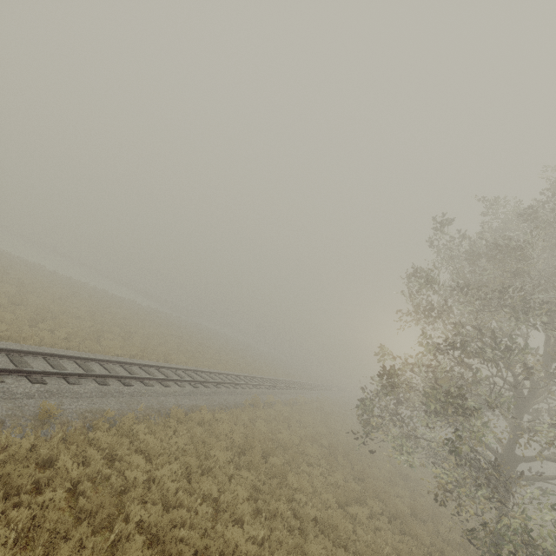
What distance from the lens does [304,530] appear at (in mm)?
8305

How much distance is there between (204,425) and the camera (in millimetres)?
11836

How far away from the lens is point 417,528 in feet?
38.3

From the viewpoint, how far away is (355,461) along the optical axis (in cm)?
1577

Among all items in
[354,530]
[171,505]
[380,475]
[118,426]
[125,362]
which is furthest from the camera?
[380,475]

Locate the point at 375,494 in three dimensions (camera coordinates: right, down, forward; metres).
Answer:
(4.40, 9.76, 12.52)

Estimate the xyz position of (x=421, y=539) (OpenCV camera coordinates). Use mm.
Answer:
(5370, 9783, 10383)

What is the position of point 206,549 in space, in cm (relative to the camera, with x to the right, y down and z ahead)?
(-163, 619, 634)

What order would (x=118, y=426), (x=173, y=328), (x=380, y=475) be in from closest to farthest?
(x=118, y=426), (x=380, y=475), (x=173, y=328)

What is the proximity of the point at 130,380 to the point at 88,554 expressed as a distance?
24.9 feet

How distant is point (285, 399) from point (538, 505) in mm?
17214

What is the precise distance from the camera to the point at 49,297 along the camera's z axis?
20.0m

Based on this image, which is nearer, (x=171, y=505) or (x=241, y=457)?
(x=171, y=505)

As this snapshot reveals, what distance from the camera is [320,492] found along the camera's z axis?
1110cm

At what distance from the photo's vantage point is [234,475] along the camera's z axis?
925cm

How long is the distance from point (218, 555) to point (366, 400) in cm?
960

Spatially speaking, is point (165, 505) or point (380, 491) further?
point (380, 491)

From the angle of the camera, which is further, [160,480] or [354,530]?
[354,530]

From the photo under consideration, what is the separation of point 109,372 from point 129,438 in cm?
381

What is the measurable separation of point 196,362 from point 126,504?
1615cm

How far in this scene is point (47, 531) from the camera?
4953 millimetres

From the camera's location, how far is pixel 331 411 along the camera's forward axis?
95.5 ft

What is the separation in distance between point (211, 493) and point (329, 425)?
52.2 ft
